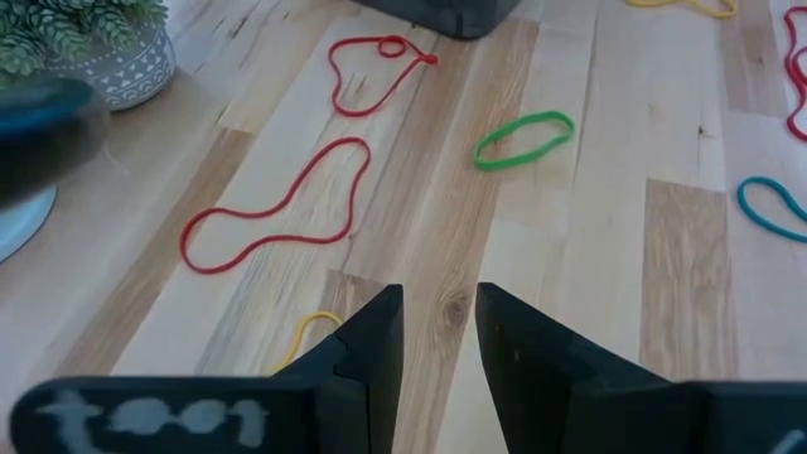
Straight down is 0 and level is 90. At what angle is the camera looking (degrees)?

Approx. 30°.

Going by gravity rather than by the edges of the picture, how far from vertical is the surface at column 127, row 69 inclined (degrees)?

Approx. 10°.

